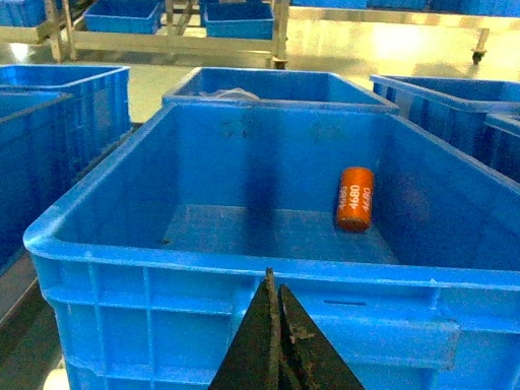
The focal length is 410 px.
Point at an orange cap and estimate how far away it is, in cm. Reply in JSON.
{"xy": [355, 198], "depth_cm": 55.4}
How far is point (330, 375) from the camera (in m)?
0.068
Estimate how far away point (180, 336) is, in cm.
20.8
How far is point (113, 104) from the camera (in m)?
0.902
